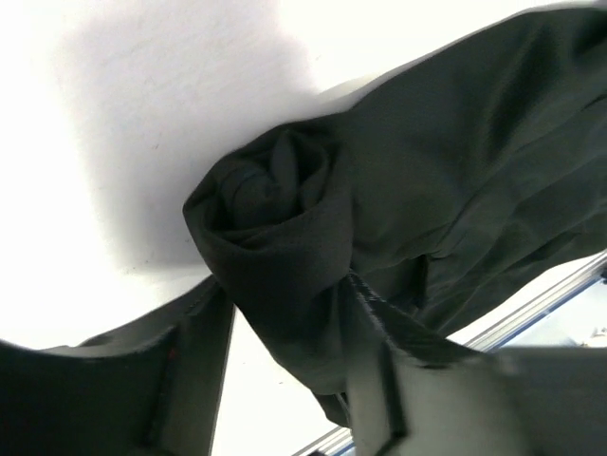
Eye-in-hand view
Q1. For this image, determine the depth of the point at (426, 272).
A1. roughly 0.217 metres

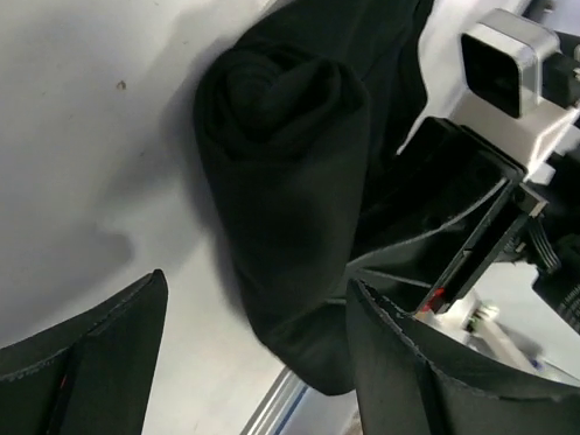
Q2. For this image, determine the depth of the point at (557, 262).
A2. roughly 0.277 metres

